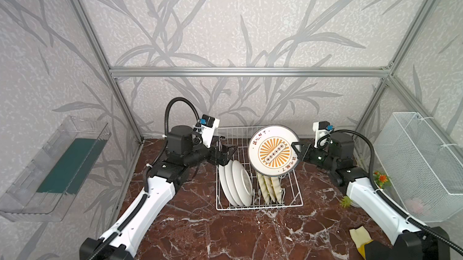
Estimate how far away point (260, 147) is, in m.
0.87
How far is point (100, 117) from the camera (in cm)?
94.2
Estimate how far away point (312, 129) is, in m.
0.77
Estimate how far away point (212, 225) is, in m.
0.92
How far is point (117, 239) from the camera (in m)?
0.43
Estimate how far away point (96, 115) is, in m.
0.92
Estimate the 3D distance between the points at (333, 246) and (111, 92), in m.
1.14
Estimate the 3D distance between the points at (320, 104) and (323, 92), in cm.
7.8
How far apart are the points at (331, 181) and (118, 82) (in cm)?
96.6
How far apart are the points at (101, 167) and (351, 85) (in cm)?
116.8
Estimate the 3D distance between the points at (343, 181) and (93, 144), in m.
0.75
